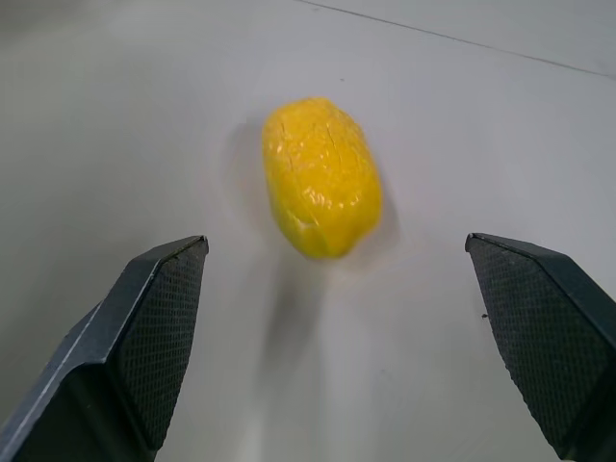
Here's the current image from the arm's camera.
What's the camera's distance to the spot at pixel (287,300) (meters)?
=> I'd estimate 0.147 m.
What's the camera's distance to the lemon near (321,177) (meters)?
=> I'd estimate 0.145 m.
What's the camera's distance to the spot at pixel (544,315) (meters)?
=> I'd estimate 0.071 m.
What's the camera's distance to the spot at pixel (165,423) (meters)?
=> I'd estimate 0.071 m.
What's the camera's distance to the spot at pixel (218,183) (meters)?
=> I'd estimate 0.176 m.
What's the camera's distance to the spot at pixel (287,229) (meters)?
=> I'd estimate 0.154 m.
